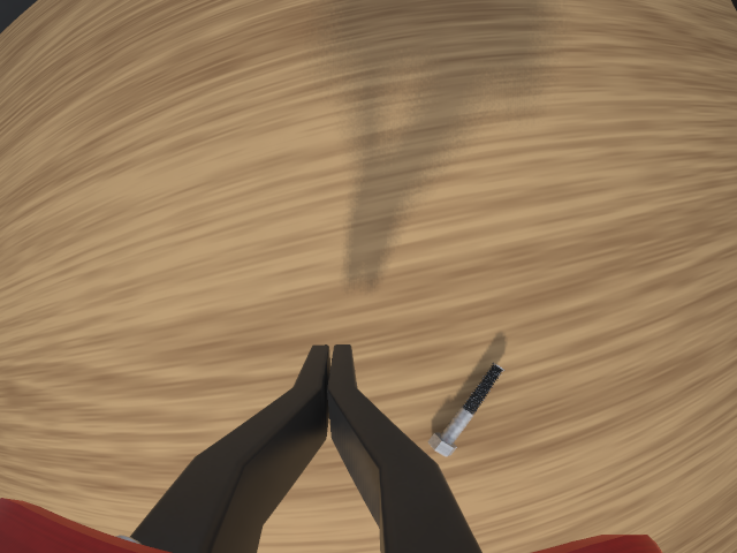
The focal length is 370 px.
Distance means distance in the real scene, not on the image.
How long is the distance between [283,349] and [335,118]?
9.5cm

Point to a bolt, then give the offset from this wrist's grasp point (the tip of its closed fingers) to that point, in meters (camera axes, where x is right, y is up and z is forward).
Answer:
[464, 414], offset (0.045, -0.021, 0.013)

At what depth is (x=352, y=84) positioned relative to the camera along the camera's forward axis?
142mm

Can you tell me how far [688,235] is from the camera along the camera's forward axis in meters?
0.126

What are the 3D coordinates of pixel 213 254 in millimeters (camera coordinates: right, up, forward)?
(-63, 9, 140)

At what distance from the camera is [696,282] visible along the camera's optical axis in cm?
12.4

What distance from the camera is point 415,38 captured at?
0.465 ft

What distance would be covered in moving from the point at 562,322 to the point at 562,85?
0.106 meters

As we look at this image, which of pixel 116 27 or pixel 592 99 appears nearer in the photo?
pixel 592 99

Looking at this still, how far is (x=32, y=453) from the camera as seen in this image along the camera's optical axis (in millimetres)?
141

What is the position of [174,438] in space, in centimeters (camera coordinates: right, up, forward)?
(-8.6, -7.2, 13.6)

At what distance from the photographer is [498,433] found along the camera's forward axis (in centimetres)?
12.7

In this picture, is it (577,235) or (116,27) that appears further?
(116,27)

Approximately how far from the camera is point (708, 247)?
0.125 m

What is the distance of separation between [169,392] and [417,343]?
107mm

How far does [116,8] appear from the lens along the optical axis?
0.161m

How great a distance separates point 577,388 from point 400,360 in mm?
74

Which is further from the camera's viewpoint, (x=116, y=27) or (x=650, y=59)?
(x=116, y=27)
